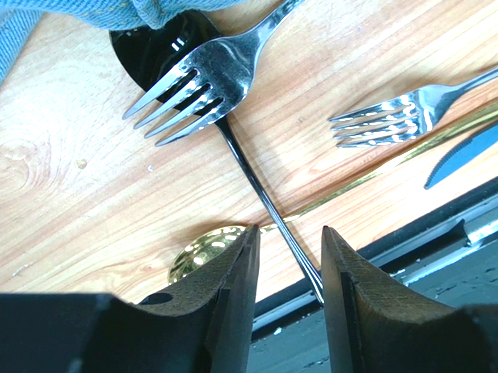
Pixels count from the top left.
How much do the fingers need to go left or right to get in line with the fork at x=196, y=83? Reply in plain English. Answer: Something like 1.5in to the left.
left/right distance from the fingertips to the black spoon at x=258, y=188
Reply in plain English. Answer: 0.7in to the left or so.
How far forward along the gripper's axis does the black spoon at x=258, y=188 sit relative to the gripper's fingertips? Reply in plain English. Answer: I'd say 1.4in.
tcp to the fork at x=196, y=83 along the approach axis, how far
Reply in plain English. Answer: That'd be 1.4in.
